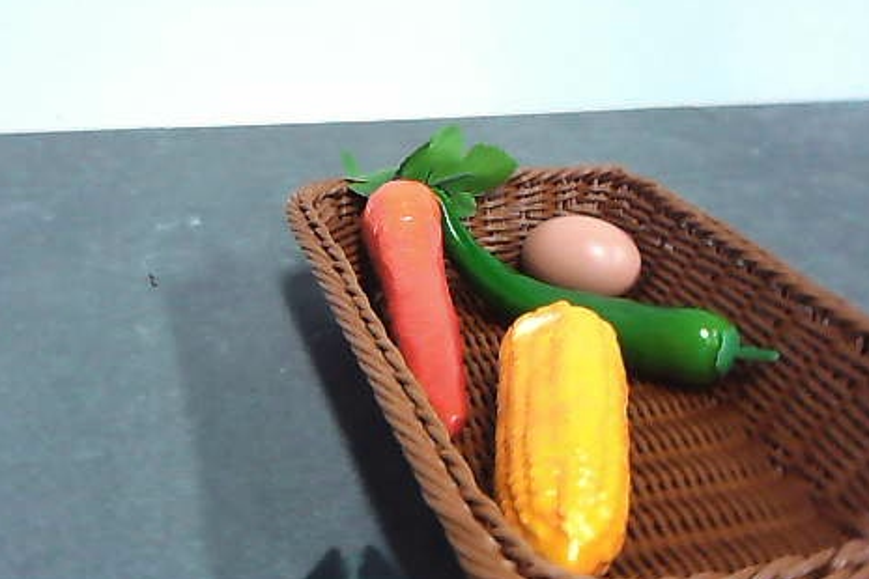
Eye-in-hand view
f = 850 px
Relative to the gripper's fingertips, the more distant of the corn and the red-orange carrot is the red-orange carrot.
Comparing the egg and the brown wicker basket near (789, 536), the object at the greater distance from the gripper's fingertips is the egg.
